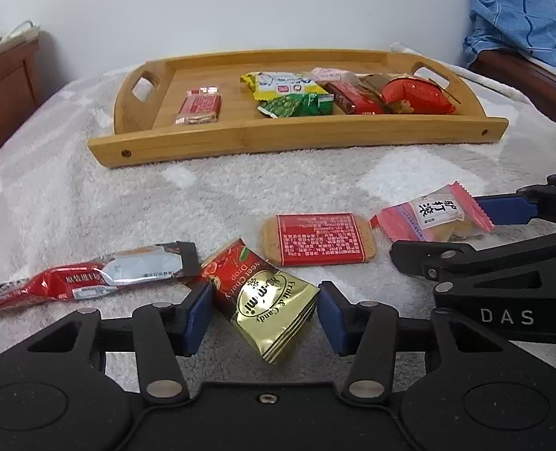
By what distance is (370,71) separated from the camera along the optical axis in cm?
42.6

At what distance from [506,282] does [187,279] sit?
0.15 meters

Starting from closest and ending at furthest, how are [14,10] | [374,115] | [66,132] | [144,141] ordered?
[144,141] → [374,115] → [66,132] → [14,10]

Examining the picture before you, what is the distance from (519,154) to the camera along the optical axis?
281 mm

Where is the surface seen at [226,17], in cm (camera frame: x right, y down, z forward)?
(-9.9, -40.9, 58.5)

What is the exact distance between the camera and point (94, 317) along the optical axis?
8.8 cm

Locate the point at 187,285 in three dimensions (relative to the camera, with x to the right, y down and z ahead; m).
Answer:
(-0.048, 0.033, 0.179)

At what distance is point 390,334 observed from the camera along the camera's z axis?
0.08 metres

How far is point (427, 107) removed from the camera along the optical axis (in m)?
0.29

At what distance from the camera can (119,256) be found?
168 mm

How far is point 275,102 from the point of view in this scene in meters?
0.28

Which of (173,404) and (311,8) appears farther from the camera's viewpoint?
(311,8)

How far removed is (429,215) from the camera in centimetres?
19.1

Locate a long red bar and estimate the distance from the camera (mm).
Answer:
(89, 277), 162 mm

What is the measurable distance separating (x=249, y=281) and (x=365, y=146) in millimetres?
171

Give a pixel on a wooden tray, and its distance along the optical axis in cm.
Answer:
(297, 140), 26.1 cm

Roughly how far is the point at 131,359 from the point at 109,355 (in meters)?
0.01

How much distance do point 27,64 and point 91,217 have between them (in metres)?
0.48

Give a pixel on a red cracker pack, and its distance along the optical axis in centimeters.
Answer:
(318, 238), 19.8 centimeters

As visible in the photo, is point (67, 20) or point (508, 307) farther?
point (67, 20)
